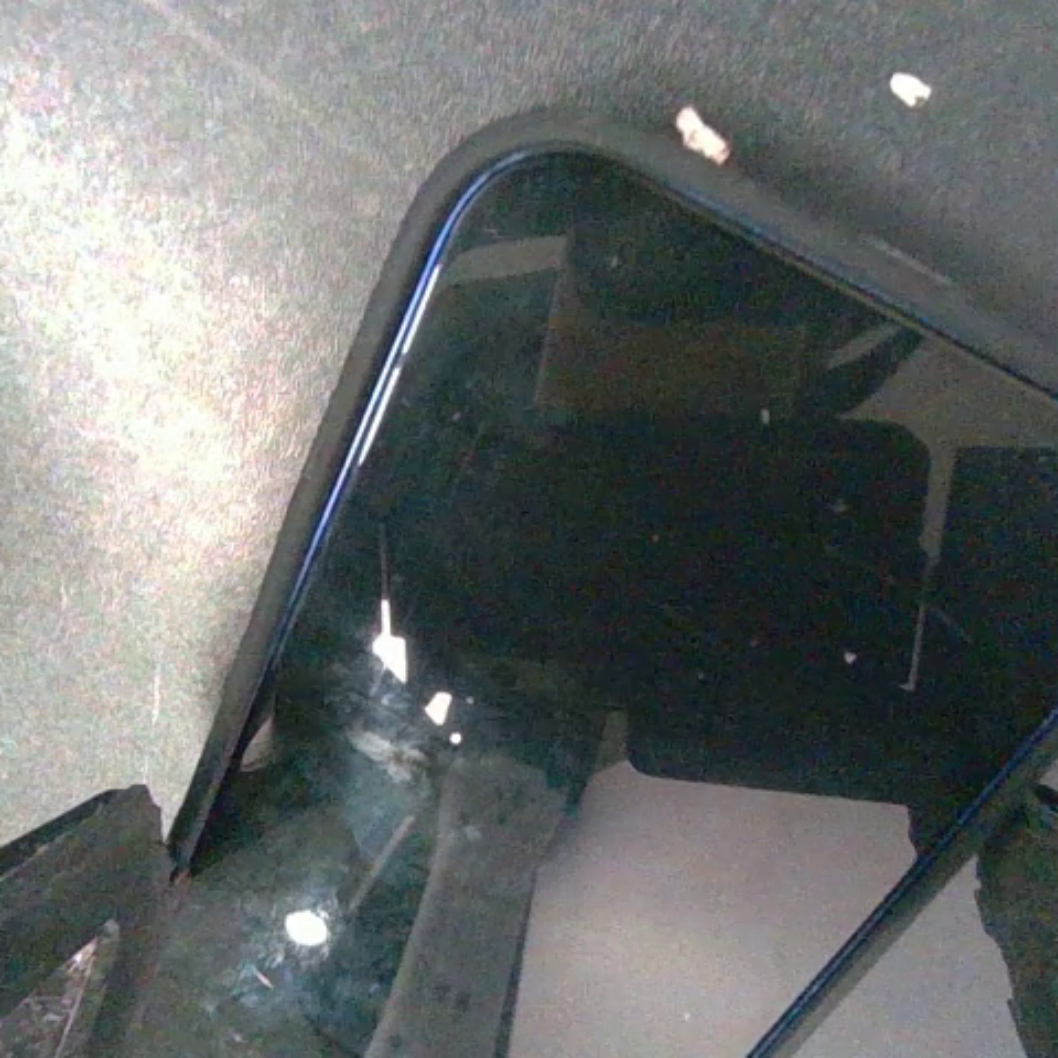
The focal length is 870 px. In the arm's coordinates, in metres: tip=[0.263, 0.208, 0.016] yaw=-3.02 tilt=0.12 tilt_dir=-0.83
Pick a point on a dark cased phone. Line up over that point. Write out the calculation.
Dark cased phone: at (693, 596)
Going straight down, the gripper lands at: (576, 800)
Offset right in the image ≈ 0.012 m
Offset up in the image ≈ 0.026 m
Image right, in the arm's axes = (cos(yaw), sin(yaw)) = (cos(-3.02), sin(-3.02)) = (-0.993, -0.121)
Image up, in the arm's axes = (-sin(yaw), cos(yaw)) = (0.121, -0.993)
Move = offset right · image right + offset up · image up = 0.012 · (-0.993, -0.121) + 0.026 · (0.121, -0.993) = (-0.009, -0.027) m
Target = tip + move = (0.263, 0.208) + (-0.009, -0.027) = (0.254, 0.181) m
Distance to move = √((-0.009)² + (-0.027)²) = 0.028 m
Lined up to begin with (within 0.02 m)? 0.028 ≥ 0.02, so no
